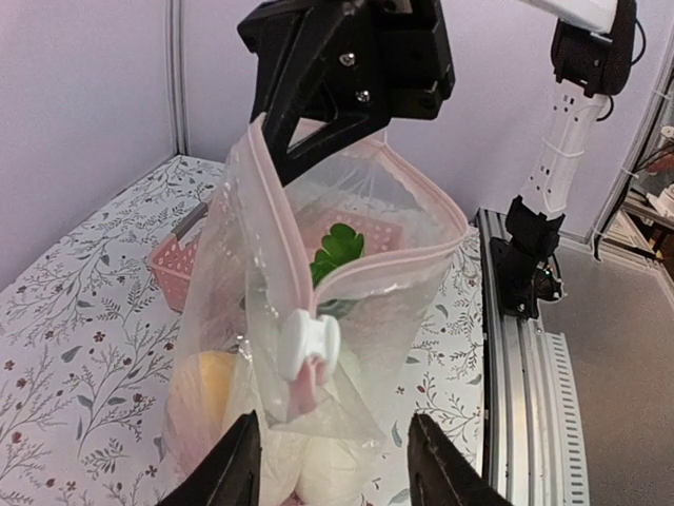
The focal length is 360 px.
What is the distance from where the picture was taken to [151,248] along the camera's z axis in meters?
0.53

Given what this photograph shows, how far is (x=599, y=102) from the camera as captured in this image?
32.7 cm

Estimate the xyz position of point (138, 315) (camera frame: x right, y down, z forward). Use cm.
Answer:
(-25.7, 8.8, 42.0)

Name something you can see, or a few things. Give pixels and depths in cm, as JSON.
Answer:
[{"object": "white slider", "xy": [308, 346], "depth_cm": 8.1}, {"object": "aluminium rail", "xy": [527, 349], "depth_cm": 44.6}]

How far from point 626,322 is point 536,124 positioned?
1.373 feet

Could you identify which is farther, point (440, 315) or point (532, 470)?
point (440, 315)

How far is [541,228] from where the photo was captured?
1.501 ft

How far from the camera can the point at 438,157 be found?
2.307 feet

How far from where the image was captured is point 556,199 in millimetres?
432

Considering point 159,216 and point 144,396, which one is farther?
point 159,216

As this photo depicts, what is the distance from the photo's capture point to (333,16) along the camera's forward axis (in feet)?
0.40

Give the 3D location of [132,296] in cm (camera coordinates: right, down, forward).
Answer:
(-28.0, 6.7, 44.3)

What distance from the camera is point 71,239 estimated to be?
0.51 m

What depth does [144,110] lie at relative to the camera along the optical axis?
671 mm

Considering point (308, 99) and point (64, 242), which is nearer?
point (308, 99)

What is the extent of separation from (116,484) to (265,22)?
39.4 centimetres

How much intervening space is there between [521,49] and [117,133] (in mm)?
802

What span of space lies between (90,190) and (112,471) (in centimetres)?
52.6
